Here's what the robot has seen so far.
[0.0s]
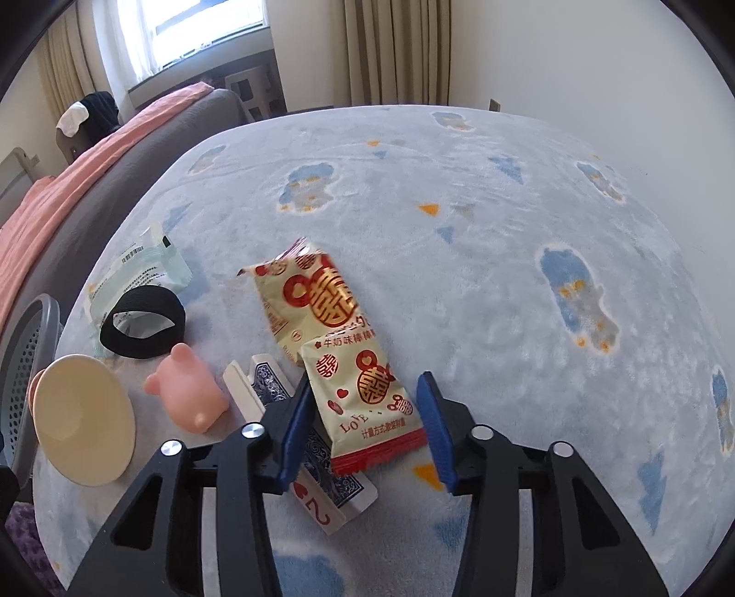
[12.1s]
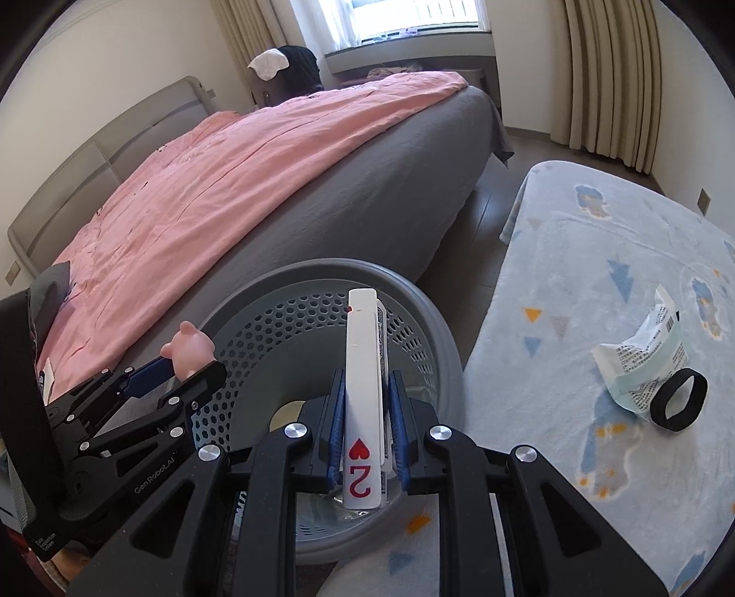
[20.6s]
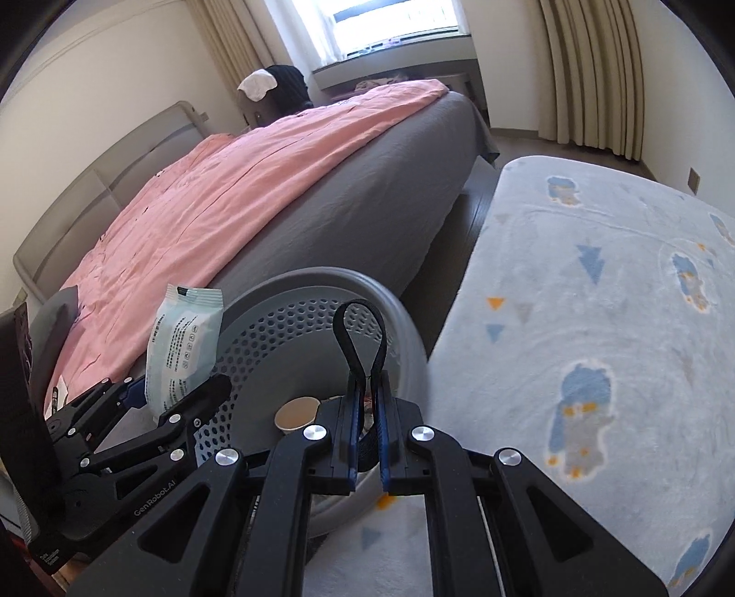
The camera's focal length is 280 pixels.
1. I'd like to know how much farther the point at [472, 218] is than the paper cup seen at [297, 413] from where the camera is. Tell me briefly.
It's 27.2 in farther away.
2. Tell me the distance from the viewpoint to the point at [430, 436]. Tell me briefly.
I'd say 3.0 in.
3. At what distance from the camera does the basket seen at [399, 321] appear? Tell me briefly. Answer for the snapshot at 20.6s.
Roughly 8.4 in from the viewpoint.
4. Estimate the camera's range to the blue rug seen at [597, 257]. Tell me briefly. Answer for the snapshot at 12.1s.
Roughly 8.4 in.
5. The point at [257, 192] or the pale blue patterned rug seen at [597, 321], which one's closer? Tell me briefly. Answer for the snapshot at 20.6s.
The pale blue patterned rug seen at [597, 321] is closer.
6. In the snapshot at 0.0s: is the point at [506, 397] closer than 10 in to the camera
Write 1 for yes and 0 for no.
1
